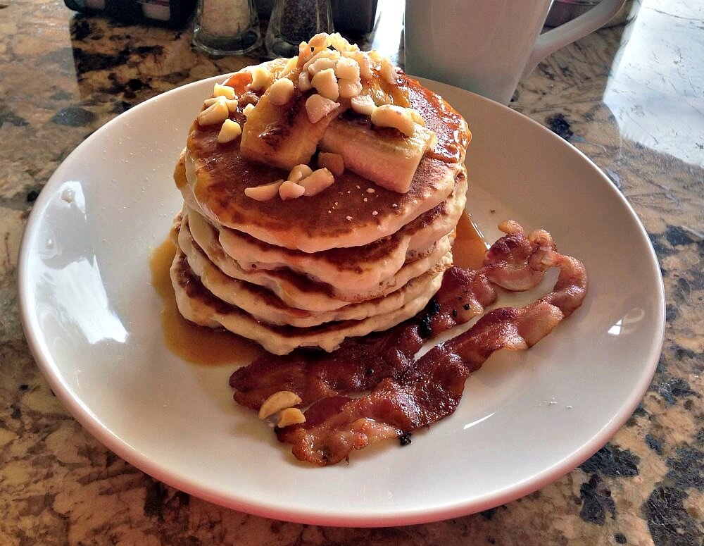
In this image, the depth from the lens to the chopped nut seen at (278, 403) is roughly 35.6 cm.
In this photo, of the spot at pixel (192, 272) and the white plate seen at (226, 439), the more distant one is the spot at pixel (192, 272).
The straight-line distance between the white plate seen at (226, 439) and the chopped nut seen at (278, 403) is 2.6 cm.
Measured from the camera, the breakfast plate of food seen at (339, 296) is 37.0 cm away.
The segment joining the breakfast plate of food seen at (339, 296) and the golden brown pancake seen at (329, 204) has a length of 4.0 cm.
